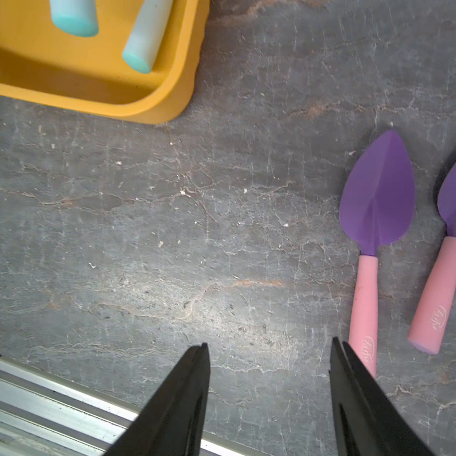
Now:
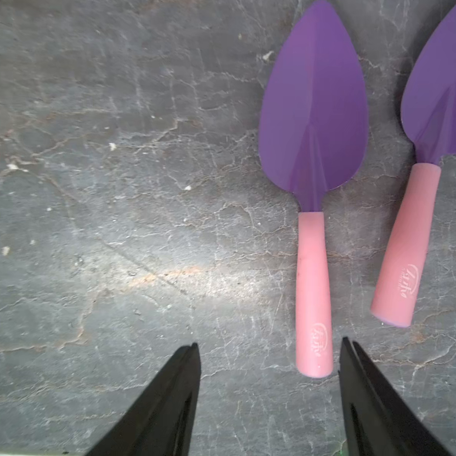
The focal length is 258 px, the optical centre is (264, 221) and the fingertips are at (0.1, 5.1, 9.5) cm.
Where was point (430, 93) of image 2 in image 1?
out of view
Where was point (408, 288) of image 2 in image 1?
[438, 322]
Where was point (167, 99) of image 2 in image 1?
[285, 168]
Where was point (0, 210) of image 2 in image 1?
[166, 217]
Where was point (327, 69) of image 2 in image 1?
[390, 166]
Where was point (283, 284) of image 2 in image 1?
[339, 307]
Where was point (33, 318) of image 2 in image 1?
[161, 295]
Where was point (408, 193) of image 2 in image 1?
[440, 256]
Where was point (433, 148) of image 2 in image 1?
out of view
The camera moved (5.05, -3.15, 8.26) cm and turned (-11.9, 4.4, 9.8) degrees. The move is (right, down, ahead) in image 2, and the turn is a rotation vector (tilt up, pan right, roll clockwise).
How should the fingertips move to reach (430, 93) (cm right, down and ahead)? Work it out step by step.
In image 1: out of view, so can't triangulate
Depth ≈ 16.9 cm
Right of the camera ≈ 10.9 cm
Down from the camera ≈ -7.8 cm
From the fingertips = (right, down, depth) − fingertips = (10.9, -7.8, 16.9) − (0.1, 5.1, 9.5) = (10.8, -12.9, 7.4) cm
Would the fingertips close on that exact spot? no
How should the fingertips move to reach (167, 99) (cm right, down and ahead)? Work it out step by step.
In image 1: (285, 168)
Lens distortion: small
Without the rotation = (285, 168) rotated by (11.9, -4.4, -9.8) degrees = (251, 108)
Parallax in x = 251 − 167 = 84 px
Pixels from centre = 251 − 264 = -13 px
Depth = (focal length × move right − pixels from centre × move ahead) ÷ parallax = (258 × 5.05 − (-13) × 8.26) ÷ 84 = (1302.9 − (-107.38)) ÷ 84 = 1410.28 ÷ 84 = 16.8 cm
Right of the camera ≈ -6.3 cm
Down from the camera ≈ -7.4 cm
From the fingertips = (right, down, depth) − fingertips = (-6.3, -7.4, 16.8) − (0.1, 5.1, 9.5) = (-6.4, -12.5, 7.3) cm
Would the fingertips close on that exact spot? no
